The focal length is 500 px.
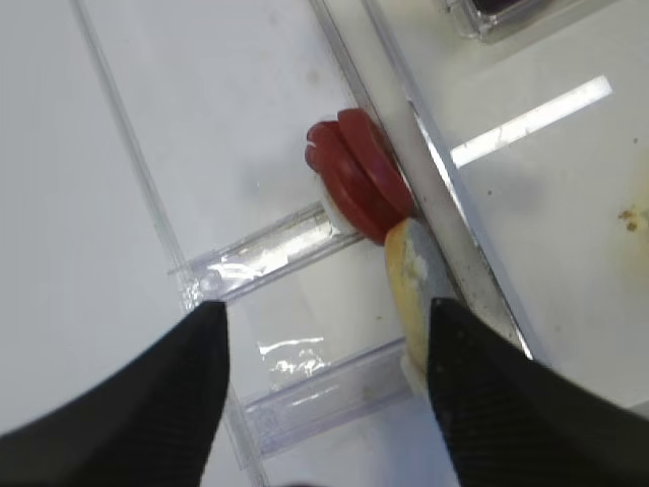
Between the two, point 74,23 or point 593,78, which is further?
point 74,23

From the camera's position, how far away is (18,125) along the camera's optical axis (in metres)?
0.399

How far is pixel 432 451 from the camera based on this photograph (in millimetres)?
316

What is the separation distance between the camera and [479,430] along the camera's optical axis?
89mm

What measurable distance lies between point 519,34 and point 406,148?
9.6cm

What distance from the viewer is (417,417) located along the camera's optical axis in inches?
12.53

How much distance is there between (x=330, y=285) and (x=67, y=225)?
21.2 centimetres

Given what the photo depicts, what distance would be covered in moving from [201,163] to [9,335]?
20.8cm

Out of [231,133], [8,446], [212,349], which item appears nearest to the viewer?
[8,446]

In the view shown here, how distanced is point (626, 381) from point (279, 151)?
0.252 meters

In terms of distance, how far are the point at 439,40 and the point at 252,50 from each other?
5.11 inches

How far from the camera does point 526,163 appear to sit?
300 millimetres

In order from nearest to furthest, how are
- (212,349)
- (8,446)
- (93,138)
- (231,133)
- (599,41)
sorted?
(8,446) → (212,349) → (599,41) → (231,133) → (93,138)

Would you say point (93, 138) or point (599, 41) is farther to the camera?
point (93, 138)

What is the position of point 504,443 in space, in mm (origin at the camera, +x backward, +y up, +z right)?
(-78, -30, 27)

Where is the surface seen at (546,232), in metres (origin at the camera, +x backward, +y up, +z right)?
(-0.297, 0.007, 0.132)

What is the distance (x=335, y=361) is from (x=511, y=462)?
0.261 m

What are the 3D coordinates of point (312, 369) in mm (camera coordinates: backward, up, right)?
(-335, -83, -8)

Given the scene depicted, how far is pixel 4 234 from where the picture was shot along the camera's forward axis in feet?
1.313

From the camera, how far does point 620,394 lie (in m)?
0.288

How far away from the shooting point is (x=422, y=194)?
12.33 inches

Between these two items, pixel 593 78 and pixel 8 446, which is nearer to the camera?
pixel 8 446

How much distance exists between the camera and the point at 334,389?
1.087 ft
